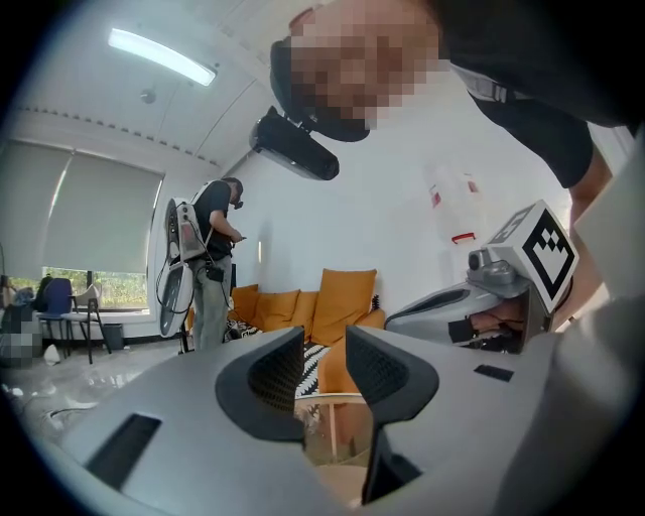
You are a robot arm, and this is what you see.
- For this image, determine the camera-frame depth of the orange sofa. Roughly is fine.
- about 958 millimetres
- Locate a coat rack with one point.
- no coat rack in view
